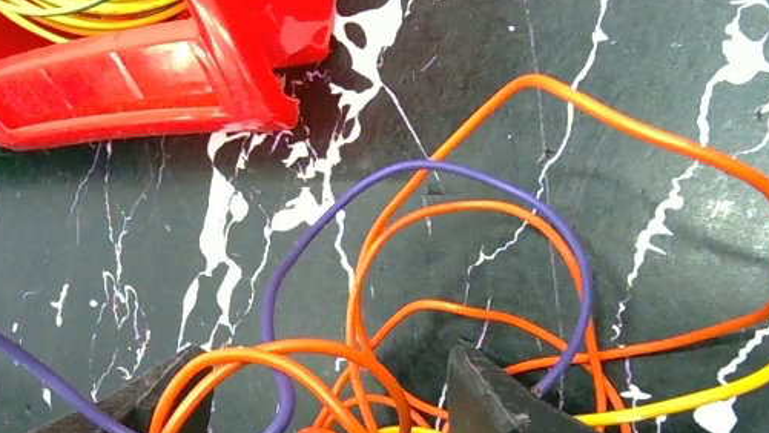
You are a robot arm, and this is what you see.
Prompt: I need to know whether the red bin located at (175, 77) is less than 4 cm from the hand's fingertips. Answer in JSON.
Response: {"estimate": false}

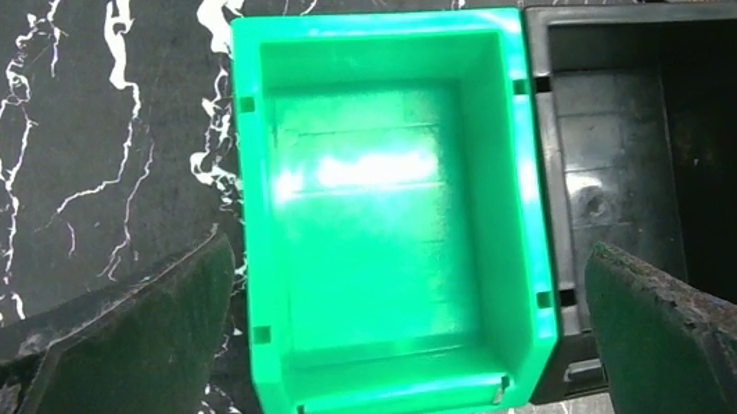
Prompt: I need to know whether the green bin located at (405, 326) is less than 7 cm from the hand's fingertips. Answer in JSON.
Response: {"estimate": false}

